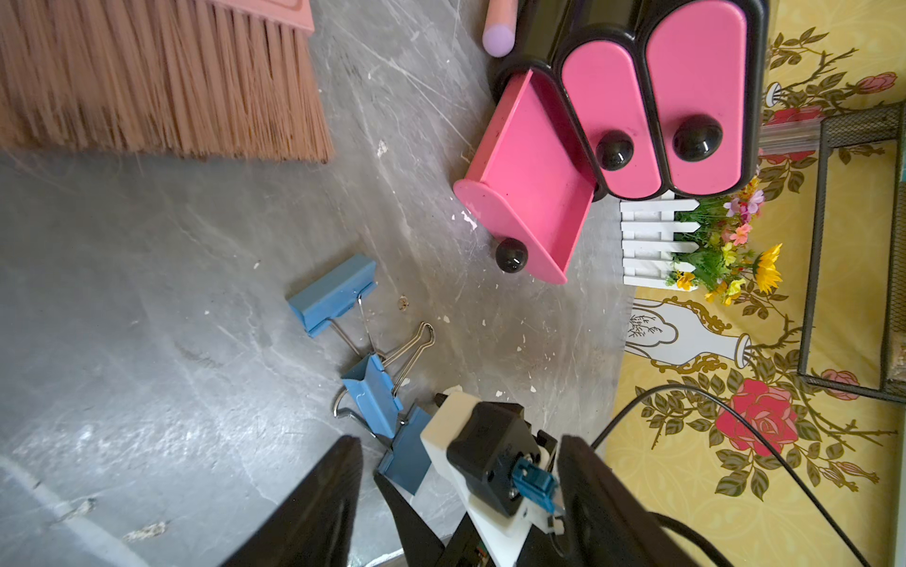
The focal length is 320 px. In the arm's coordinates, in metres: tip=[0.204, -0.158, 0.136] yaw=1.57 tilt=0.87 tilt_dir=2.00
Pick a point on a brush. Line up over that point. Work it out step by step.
Brush: at (162, 79)
Going straight down, the gripper lands at: (289, 345)
Error right in the image ≈ -0.044 m
Error up in the image ≈ 0.119 m
Image right, in the arm's axes = (cos(yaw), sin(yaw)) = (cos(1.57), sin(1.57)) = (0.001, 1.000)
Image up, in the arm's axes = (-sin(yaw), cos(yaw)) = (-1.000, 0.001)
Move = error right * image right + error up * image up = -0.044 * (0.001, 1.000) + 0.119 * (-1.000, 0.001) = (-0.119, -0.044) m
Target = tip + move = (0.204, -0.158) + (-0.119, -0.044) = (0.085, -0.202) m
Distance to move = sqrt((-0.119)^2 + (-0.044)^2) = 0.127 m
Lined up before the move (within 0.02 m)? 0.127 >= 0.02, so no
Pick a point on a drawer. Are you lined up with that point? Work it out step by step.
Drawer: at (534, 162)
Going straight down, the gripper lands at: (289, 345)
Error right in the image ≈ 0.245 m
Error up in the image ≈ 0.125 m
Image right, in the arm's axes = (cos(yaw), sin(yaw)) = (cos(1.57), sin(1.57)) = (0.001, 1.000)
Image up, in the arm's axes = (-sin(yaw), cos(yaw)) = (-1.000, 0.001)
Move = error right * image right + error up * image up = 0.245 * (0.001, 1.000) + 0.125 * (-1.000, 0.001) = (-0.125, 0.245) m
Target = tip + move = (0.204, -0.158) + (-0.125, 0.245) = (0.079, 0.087) m
Distance to move = sqrt((-0.125)^2 + 0.245^2) = 0.275 m
Lined up (within 0.02 m)? 0.275 >= 0.02, so no
